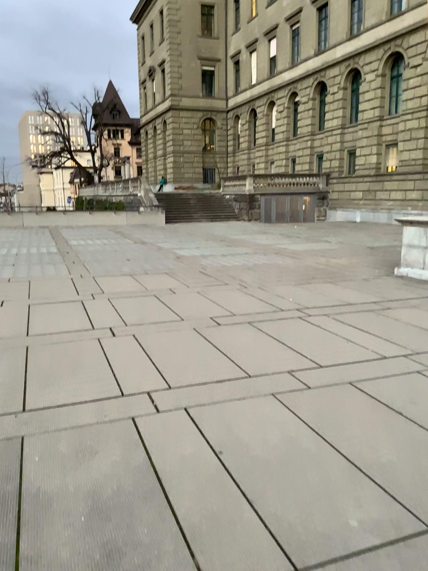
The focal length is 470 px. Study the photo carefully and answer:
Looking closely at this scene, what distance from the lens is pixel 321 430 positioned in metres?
3.25

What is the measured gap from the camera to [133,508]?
7.91 feet

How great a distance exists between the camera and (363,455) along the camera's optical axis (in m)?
2.94

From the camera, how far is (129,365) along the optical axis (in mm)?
4484

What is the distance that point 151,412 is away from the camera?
3537 millimetres

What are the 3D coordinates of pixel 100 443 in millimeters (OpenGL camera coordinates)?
(-731, -1066, -3066)

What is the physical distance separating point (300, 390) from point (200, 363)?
1077mm

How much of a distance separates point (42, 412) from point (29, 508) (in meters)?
1.13

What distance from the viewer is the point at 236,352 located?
4.95m

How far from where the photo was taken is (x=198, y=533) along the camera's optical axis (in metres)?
2.25

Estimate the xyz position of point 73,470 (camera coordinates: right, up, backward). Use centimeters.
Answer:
(-81, -112, -276)

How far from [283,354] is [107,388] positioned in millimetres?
1887

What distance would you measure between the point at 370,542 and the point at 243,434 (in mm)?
1139

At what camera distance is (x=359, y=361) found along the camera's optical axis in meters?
4.67

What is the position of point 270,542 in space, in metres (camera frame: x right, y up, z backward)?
(0.26, -1.22, -2.19)

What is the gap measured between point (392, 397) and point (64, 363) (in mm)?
2958

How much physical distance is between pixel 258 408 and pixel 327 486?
3.39 feet

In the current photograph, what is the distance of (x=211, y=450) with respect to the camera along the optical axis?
2990 millimetres
